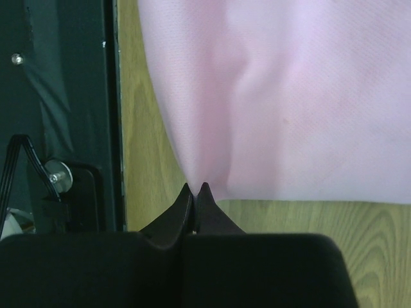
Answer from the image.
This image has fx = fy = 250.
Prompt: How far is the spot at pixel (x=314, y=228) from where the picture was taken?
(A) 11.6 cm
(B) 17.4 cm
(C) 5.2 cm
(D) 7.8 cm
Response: (B) 17.4 cm

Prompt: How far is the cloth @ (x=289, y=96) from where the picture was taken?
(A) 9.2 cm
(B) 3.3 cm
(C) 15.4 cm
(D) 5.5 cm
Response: (C) 15.4 cm

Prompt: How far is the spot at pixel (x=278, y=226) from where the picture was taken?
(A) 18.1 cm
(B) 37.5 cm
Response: (A) 18.1 cm

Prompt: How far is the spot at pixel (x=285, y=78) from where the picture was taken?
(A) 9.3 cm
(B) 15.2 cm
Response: (B) 15.2 cm

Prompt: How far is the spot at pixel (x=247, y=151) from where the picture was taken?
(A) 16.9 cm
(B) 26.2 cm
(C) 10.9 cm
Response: (A) 16.9 cm

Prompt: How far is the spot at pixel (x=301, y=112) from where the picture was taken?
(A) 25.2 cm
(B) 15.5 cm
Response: (B) 15.5 cm

